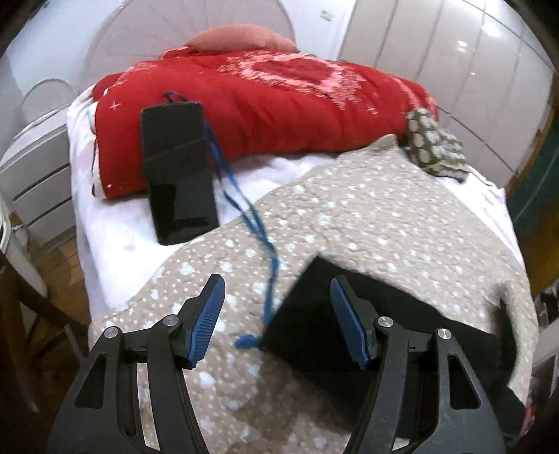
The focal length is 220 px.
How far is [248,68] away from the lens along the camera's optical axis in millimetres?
435

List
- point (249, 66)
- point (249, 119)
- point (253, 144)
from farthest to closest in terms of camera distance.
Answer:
1. point (249, 66)
2. point (253, 144)
3. point (249, 119)

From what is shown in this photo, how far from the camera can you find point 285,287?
0.208m

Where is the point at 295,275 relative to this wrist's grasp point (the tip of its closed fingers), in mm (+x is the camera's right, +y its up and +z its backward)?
(20, -15, -91)

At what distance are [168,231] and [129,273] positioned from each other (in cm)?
6.4

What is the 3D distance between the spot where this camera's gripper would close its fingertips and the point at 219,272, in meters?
0.083

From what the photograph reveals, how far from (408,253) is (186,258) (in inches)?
11.58

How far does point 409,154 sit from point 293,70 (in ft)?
1.465

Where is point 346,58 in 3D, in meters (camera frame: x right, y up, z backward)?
(0.737, 1.787, -1.655)

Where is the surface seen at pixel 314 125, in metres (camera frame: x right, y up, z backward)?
(0.066, 0.177, -0.338)

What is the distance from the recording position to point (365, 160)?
0.447 metres

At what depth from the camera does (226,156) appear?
0.278m

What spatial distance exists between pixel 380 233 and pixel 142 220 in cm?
31.5

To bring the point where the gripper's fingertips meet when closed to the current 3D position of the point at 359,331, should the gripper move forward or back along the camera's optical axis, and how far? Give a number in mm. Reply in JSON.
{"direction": "back", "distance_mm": 59}

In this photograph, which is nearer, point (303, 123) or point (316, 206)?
point (316, 206)

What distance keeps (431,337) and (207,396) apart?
15.5 cm

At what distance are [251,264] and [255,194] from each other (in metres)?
0.111

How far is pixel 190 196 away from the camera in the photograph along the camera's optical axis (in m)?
0.218

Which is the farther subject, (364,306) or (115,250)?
(115,250)

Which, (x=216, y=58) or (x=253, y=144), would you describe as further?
(x=216, y=58)

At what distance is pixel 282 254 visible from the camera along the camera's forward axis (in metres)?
0.234

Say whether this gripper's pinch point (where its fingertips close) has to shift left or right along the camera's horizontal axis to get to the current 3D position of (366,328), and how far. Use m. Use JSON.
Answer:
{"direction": "right", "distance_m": 0.035}

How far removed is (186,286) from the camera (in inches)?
6.78

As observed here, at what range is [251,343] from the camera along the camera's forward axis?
0.154 meters

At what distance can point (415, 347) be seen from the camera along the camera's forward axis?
0.061m

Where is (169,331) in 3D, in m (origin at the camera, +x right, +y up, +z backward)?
(-0.040, -0.039, -0.066)

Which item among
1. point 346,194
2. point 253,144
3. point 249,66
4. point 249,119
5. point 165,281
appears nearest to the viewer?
point 165,281
